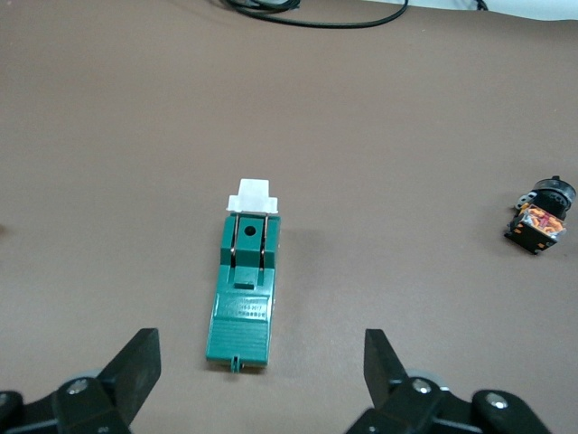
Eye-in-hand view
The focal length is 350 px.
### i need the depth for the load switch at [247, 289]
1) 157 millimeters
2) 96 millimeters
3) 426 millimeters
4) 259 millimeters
4

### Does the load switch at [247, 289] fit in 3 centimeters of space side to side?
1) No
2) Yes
1

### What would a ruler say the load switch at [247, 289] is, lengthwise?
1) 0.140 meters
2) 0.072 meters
1

